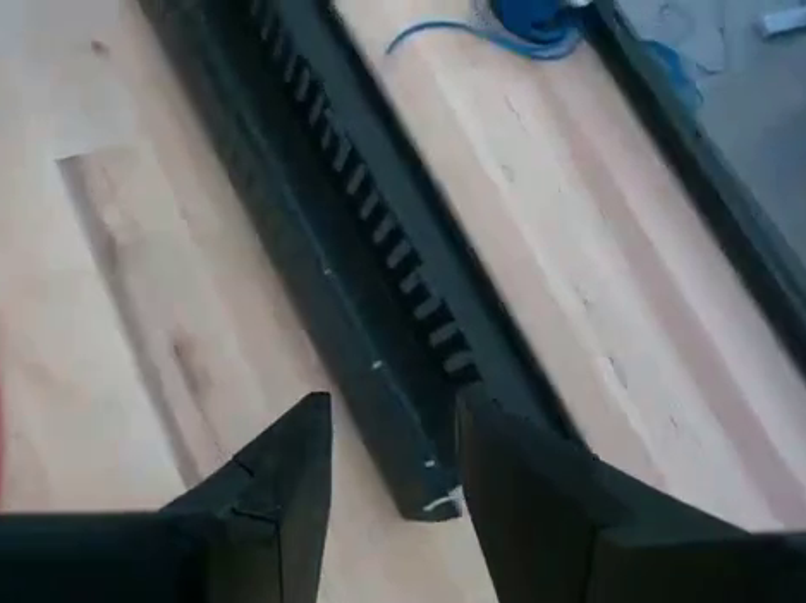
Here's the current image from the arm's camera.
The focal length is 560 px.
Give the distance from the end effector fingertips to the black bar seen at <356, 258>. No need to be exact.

7 in.

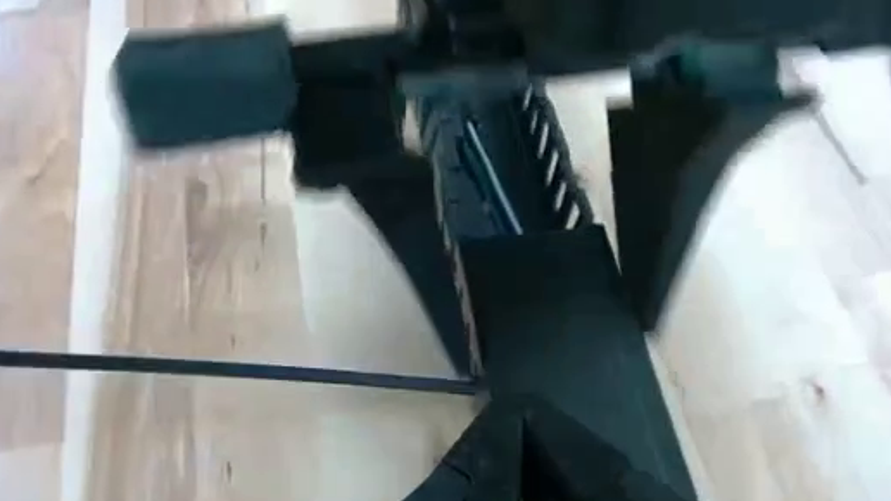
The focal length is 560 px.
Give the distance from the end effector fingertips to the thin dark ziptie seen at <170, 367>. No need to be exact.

6 in.

